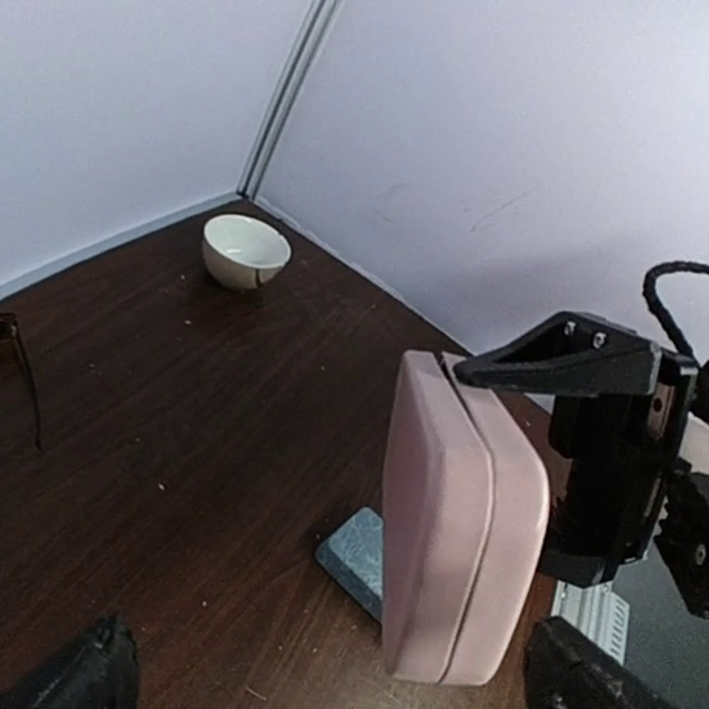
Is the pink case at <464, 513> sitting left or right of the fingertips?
Right

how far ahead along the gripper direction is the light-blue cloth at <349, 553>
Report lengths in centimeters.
27.1 cm

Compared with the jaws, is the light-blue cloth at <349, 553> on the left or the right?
Right

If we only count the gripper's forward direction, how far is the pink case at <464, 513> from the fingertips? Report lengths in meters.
0.028 m

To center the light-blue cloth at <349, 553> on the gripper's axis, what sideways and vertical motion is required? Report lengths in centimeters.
Right 1.6 cm, then down 22.5 cm

